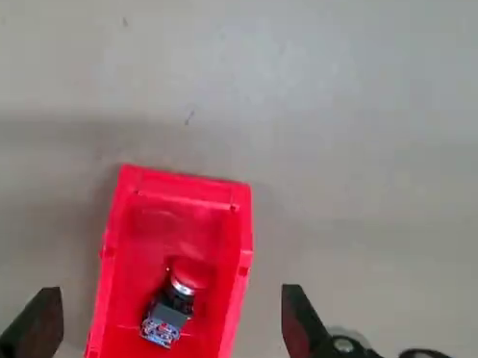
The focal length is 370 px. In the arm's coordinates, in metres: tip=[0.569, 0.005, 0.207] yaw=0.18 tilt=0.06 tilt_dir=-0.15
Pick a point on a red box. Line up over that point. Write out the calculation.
Red box: at (165, 216)
Spot straight below the gripper: (175, 196)
Gap right in the image: about -0.009 m
Gap up in the image: about -0.024 m
Image right, in the arm's axes = (cos(yaw), sin(yaw)) = (cos(0.18), sin(0.18)) = (0.984, 0.179)
Image up, in the arm's axes = (-sin(yaw), cos(yaw)) = (-0.179, 0.984)
Move = gap right * image right + gap up * image up = -0.009 * (0.984, 0.179) + (-0.024) * (-0.179, 0.984) = (-0.005, -0.025) m
Target = tip + move = (0.569, 0.005) + (-0.005, -0.025) = (0.564, -0.020) m
Distance to move = sqrt((-0.005)^2 + (-0.025)^2) = 0.025 m
Lined up before moving (within 0.02 m)? 0.025 >= 0.02, so no
